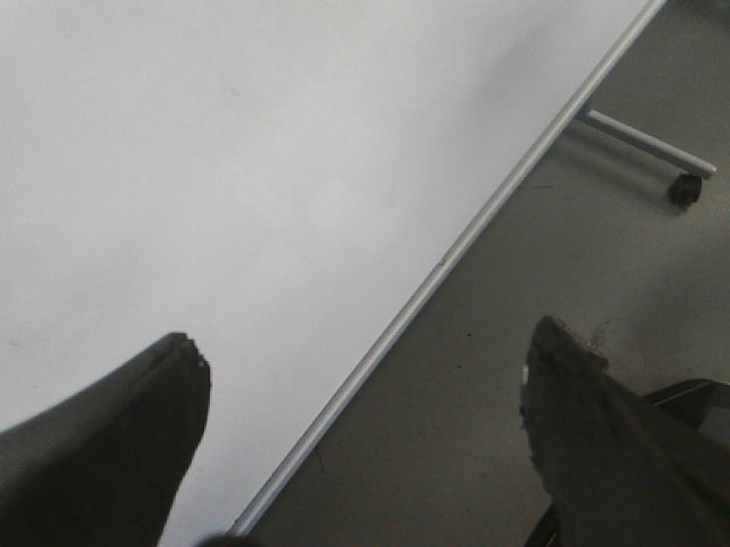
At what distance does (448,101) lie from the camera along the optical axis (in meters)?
0.452

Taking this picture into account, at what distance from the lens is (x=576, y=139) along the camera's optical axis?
4.191 ft

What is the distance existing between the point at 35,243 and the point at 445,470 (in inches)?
35.95

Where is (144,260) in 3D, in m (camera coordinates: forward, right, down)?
(0.345, -0.136, 0.008)

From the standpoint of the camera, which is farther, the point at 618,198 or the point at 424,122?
the point at 618,198

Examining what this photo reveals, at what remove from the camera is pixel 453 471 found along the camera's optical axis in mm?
1047

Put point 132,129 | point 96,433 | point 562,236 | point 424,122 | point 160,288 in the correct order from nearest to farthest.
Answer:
point 96,433 → point 132,129 → point 160,288 → point 424,122 → point 562,236

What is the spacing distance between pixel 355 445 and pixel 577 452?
3.520 feet

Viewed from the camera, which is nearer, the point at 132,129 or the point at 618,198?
the point at 132,129

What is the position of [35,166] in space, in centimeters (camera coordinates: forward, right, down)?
(29.9, -17.5, -4.3)

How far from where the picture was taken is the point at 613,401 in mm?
85

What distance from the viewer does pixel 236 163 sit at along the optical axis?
364 mm

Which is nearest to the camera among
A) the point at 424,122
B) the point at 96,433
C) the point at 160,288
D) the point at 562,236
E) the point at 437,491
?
the point at 96,433

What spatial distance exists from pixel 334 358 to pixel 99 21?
28.4 cm

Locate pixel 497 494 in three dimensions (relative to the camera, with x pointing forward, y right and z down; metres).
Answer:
(1.016, 0.238, 0.444)

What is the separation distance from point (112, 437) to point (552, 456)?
0.240 ft

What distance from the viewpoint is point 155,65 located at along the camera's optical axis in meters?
0.321

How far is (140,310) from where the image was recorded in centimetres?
35.1

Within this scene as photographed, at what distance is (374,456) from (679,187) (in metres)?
0.824

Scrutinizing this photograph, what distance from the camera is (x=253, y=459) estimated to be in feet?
1.404

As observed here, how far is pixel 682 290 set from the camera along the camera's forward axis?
3.616ft

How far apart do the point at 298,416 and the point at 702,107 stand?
4.000 ft

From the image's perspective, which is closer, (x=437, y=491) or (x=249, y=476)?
(x=249, y=476)
